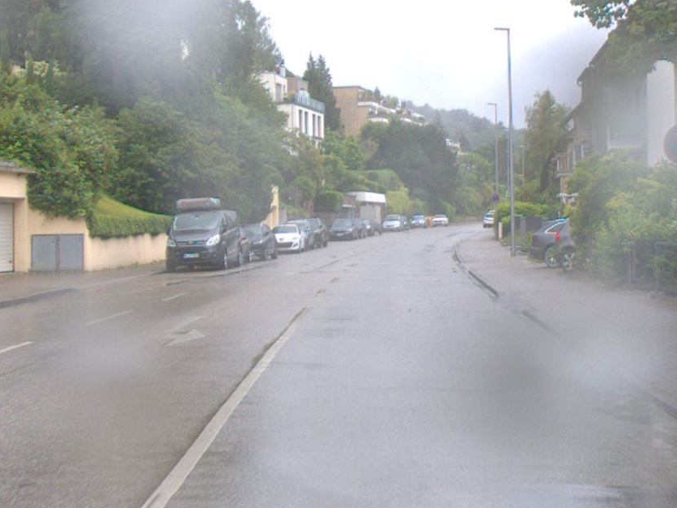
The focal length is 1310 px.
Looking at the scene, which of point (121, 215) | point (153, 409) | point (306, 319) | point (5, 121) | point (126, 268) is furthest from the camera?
point (121, 215)

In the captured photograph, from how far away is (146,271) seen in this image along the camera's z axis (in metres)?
42.8

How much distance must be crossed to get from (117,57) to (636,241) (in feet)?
132

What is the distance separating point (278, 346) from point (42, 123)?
3092 cm

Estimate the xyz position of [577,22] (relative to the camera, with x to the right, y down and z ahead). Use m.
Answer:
(3.78, -3.49, 20.37)

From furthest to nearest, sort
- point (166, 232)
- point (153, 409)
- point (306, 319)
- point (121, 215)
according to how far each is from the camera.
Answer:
point (166, 232), point (121, 215), point (306, 319), point (153, 409)

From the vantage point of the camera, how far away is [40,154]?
1633 inches

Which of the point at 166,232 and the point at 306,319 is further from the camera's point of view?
the point at 166,232

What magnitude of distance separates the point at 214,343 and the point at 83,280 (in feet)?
68.9

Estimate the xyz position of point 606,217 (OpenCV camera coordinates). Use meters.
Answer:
(6.54, -0.85, 31.54)

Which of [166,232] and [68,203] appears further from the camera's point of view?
[166,232]

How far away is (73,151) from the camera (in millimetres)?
44859

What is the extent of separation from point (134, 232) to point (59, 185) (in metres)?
6.04

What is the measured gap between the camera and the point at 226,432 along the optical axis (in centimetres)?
959

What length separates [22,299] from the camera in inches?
1136

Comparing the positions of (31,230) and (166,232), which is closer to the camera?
(31,230)

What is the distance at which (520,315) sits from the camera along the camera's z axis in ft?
70.3

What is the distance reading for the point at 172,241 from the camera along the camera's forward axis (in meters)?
43.8

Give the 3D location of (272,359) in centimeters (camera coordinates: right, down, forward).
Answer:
(-72, 110, 1449)

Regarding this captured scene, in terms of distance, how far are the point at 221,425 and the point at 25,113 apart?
113ft

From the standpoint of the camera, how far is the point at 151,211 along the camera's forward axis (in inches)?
2167

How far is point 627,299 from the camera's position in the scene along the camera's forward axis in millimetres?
23421

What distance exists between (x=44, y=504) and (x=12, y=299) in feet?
70.9
